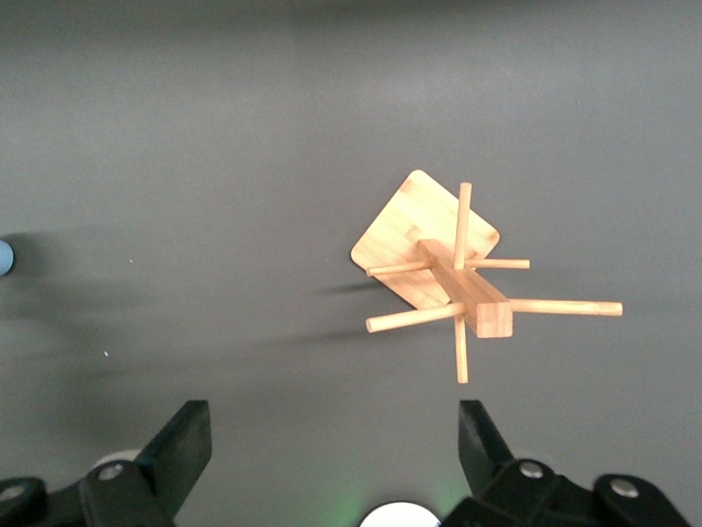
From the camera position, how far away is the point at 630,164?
1.960 ft

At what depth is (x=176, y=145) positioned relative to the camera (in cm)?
60.3

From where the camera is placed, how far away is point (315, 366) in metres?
0.656

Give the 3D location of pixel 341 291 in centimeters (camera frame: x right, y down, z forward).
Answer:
(-1.8, 3.9, 63.5)

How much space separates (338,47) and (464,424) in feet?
1.849

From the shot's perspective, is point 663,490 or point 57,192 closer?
point 57,192

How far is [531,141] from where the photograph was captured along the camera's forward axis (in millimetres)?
595

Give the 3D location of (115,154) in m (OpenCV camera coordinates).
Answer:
(-0.343, -0.159, 0.606)

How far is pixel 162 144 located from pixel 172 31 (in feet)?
0.500

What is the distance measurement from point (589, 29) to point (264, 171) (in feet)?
1.591

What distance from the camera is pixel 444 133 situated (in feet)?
1.950

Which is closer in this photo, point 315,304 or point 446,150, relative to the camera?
point 446,150

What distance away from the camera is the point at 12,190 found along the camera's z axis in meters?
0.616

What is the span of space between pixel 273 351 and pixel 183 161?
12.19 inches

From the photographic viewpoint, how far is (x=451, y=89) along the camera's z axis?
585 mm

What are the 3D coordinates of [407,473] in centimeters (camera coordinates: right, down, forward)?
(8.7, 33.8, 68.5)

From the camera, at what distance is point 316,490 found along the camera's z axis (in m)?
0.692

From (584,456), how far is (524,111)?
21.42 inches

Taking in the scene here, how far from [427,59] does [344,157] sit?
0.568 feet

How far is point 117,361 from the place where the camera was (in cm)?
65.9
